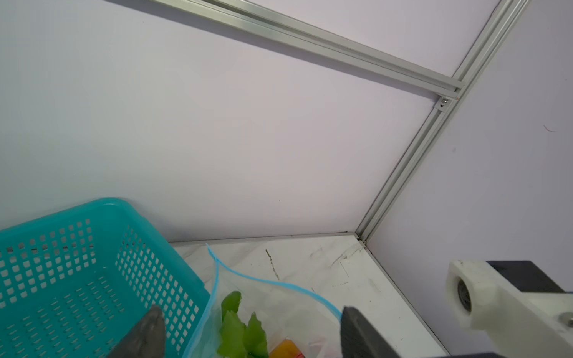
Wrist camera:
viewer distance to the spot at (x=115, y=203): 36.0 cm
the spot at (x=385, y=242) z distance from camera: 71.2 cm
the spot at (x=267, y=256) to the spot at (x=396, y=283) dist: 35.3 cm
